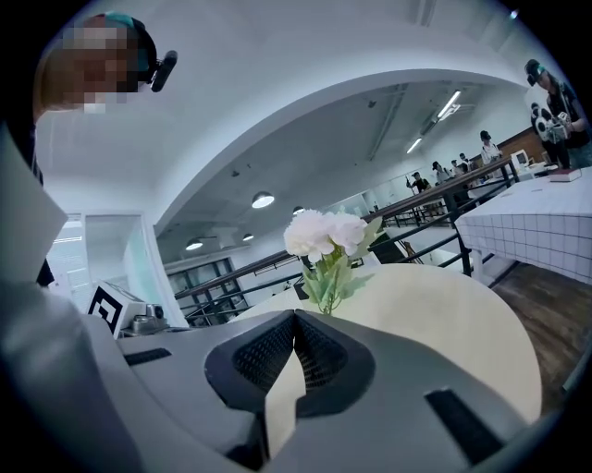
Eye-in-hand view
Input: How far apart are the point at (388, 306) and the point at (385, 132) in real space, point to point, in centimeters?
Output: 500.0 cm
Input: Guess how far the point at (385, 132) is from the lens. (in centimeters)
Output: 316.6 cm
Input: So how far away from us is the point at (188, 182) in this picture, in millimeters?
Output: 1288 mm
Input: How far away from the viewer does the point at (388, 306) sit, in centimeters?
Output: 31.7 cm
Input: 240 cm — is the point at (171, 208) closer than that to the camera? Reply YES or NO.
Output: YES
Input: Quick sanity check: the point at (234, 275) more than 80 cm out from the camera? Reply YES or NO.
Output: YES
